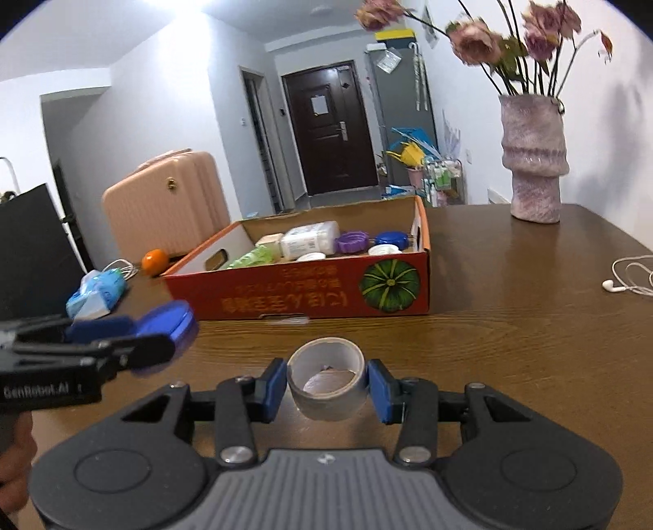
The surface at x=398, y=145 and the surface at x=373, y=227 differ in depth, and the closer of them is the surface at x=373, y=227.
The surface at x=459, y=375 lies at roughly 222 mm from the camera.
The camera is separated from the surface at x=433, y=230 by 506 mm.
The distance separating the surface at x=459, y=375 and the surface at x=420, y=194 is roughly 2400 mm.
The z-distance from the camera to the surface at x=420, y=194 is 2354 mm.
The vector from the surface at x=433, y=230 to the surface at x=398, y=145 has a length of 2442 mm.
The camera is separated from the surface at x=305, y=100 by 4052 mm.
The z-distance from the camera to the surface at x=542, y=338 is 228 mm.
